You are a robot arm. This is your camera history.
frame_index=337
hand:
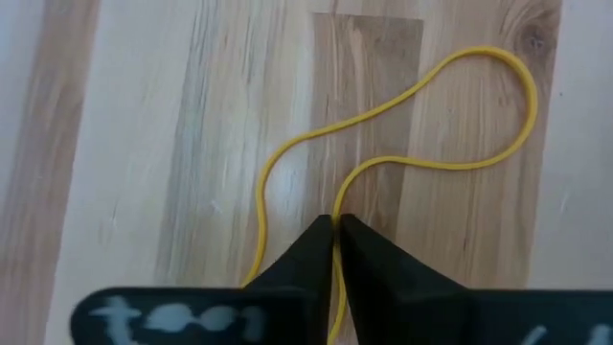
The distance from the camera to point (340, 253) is 103 millimetres.
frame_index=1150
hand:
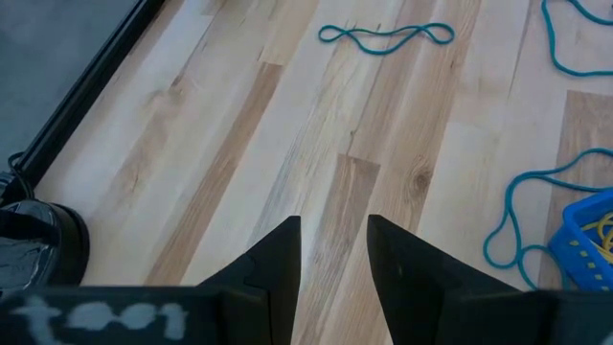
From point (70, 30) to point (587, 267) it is 2628 millimetres.
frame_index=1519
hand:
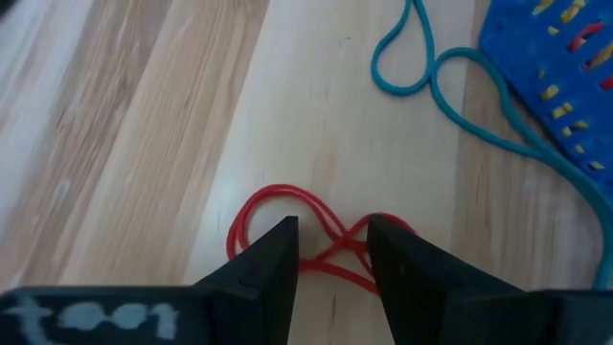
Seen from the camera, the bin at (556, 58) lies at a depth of 92 millimetres.
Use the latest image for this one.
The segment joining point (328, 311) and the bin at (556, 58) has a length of 106 millimetres.
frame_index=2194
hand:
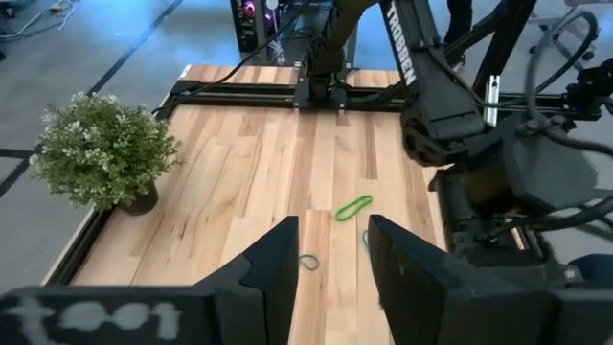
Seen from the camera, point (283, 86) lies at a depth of 806 millimetres.
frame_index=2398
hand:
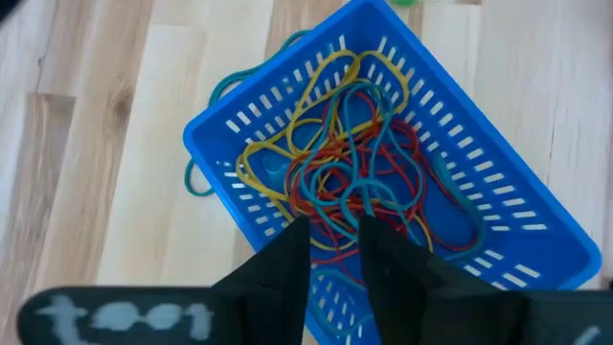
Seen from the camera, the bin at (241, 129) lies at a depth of 168 millimetres.
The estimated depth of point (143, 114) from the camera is 211 millimetres.
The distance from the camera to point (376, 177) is 185 millimetres.
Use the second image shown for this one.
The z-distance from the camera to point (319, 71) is 330 millimetres.
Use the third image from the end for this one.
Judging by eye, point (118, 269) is 110 millimetres from the camera.
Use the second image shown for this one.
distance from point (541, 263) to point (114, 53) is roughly 504 millimetres
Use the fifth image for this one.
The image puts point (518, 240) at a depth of 150 millimetres.
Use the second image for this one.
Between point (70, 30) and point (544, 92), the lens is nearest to point (544, 92).
